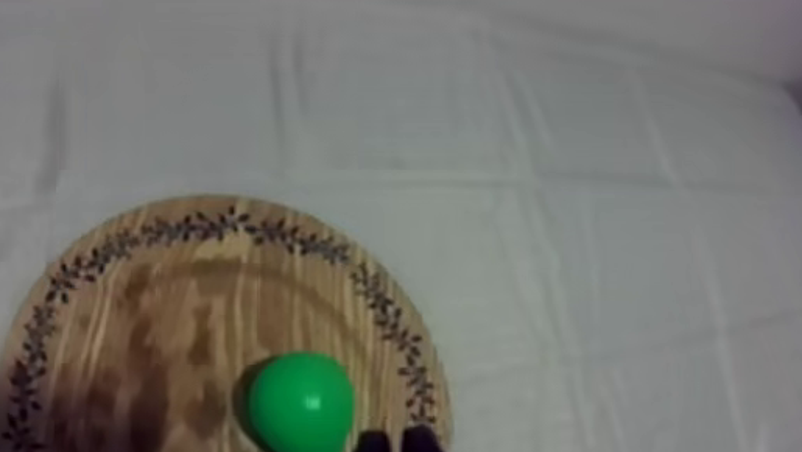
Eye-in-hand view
Operator: What's the grasp width for the pear?
A. 83 mm
B. 47 mm
Robot: A. 83 mm
Operator: Tell me the distance from the viewpoint to the pear.
A. 394 mm
B. 100 mm
C. 198 mm
Robot: A. 394 mm
